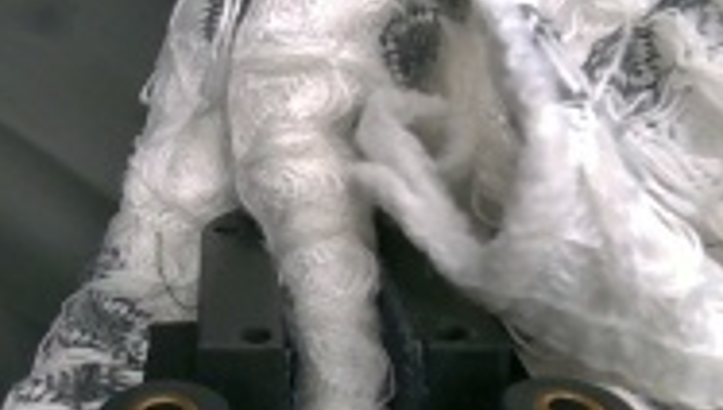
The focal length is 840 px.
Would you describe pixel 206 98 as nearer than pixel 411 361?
No

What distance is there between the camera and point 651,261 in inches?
3.49

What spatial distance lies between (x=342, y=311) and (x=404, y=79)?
1.16 inches

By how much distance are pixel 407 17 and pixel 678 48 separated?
3.1 centimetres

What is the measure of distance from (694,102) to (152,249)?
66 mm

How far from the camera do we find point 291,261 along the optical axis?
0.091 meters

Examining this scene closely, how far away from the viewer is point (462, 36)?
3.88 inches

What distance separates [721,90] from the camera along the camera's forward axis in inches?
3.98

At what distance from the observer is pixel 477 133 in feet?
0.311

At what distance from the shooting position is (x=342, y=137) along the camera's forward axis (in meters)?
0.096

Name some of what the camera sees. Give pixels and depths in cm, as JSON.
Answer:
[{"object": "cloth", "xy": [508, 83], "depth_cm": 9.0}]

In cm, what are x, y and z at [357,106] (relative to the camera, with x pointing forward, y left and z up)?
(9.8, 0.1, 1.1)

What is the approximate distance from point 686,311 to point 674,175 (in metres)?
0.018

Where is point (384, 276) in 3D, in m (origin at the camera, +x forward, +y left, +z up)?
(0.091, -0.002, -0.008)

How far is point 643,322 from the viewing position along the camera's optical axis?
89 mm

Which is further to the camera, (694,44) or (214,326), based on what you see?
(694,44)

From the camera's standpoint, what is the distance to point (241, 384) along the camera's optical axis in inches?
3.00
